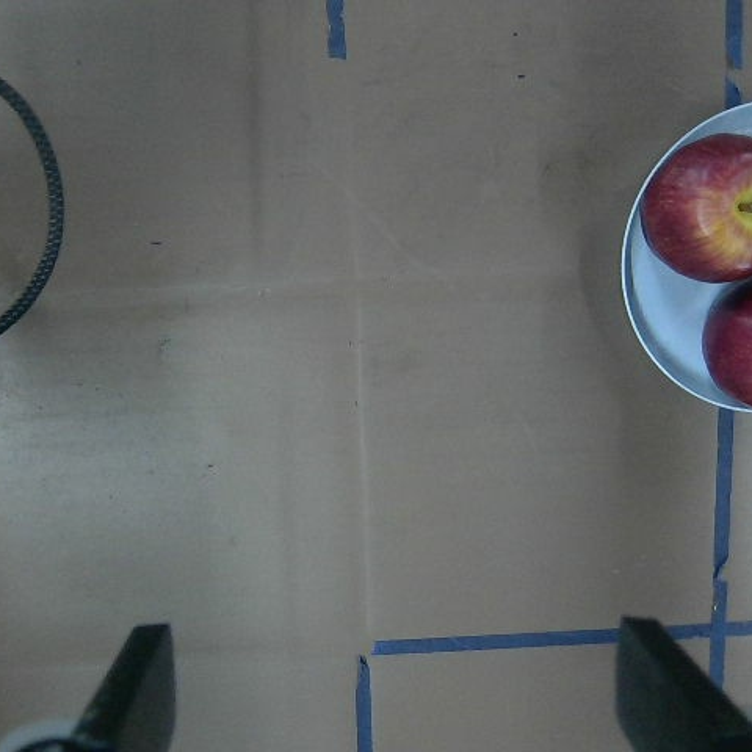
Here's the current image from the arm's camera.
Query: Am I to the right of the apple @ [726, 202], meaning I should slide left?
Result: no
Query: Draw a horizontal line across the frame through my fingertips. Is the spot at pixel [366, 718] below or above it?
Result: below
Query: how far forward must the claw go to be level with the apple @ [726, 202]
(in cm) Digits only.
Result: 22.6
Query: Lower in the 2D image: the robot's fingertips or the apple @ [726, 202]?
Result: the robot's fingertips
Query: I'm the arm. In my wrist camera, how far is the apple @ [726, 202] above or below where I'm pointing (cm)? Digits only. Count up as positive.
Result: 12.5
